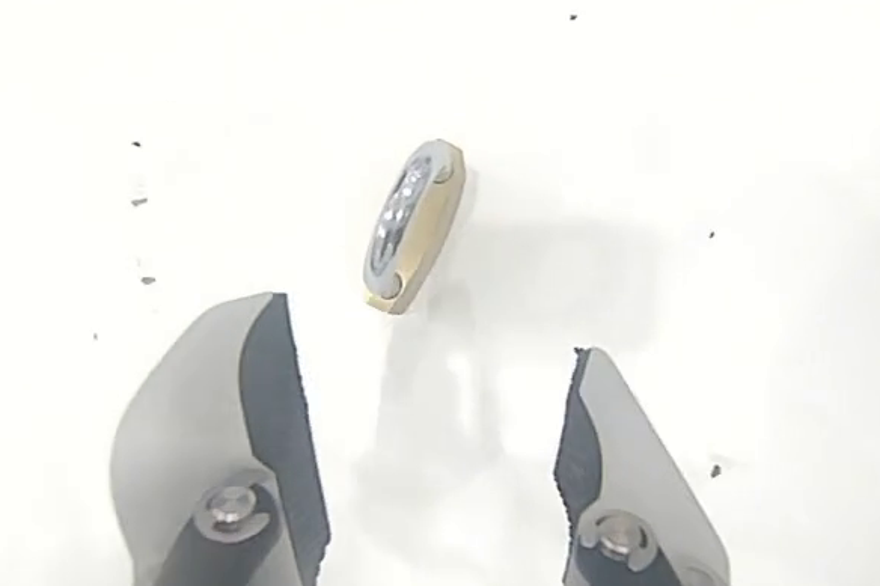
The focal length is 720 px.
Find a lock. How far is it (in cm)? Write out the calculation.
Location: (410, 223)
Edge pixels: (375, 308), (451, 143)
Apparent size = sqrt((451 - 375)^2 + (308 - 143)^2) = 182 px
Real size: about 4.2 cm
Distance from the camera = focal length * real size / apparent size = 720 * 4.2 / 182 = 16.6 cm
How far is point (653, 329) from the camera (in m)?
0.21
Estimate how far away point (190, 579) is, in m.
0.07
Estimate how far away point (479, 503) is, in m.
0.22
